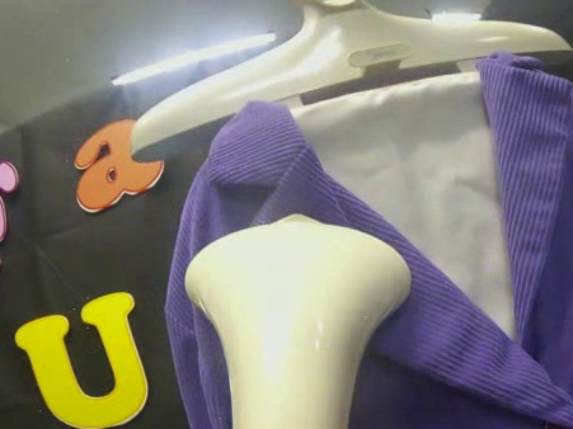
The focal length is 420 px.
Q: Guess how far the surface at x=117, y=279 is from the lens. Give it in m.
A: 0.788 meters.
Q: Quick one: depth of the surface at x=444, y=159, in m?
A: 0.240 meters.
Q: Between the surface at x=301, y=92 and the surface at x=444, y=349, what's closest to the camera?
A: The surface at x=444, y=349.
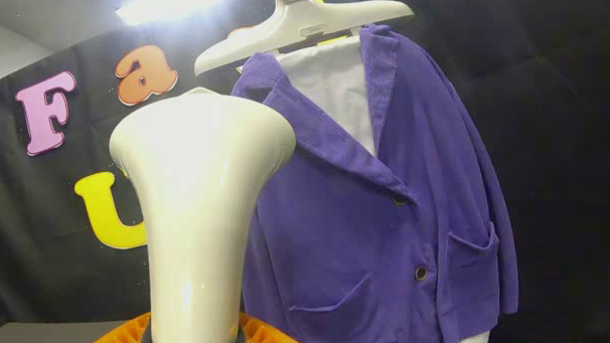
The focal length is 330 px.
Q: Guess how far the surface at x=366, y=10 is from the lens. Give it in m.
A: 0.468 meters.
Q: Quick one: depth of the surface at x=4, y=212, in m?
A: 0.768 meters.
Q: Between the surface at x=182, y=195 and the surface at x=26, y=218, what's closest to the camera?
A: The surface at x=182, y=195.
